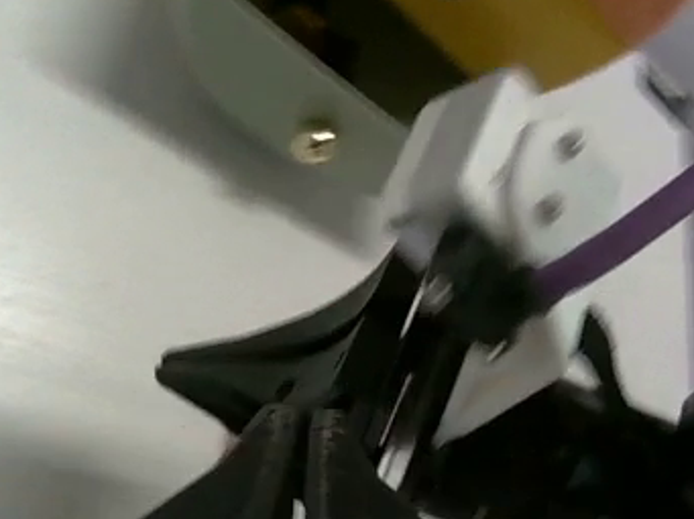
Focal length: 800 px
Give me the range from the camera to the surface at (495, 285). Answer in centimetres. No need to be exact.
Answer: 16 cm
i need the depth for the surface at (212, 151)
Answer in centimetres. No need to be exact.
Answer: 45 cm
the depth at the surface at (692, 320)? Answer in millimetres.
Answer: 881 mm
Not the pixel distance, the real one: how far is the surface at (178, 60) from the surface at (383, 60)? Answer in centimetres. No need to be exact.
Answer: 13 cm
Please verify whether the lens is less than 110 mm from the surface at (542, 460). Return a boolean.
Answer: False
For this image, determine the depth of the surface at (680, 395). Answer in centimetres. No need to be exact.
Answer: 82 cm
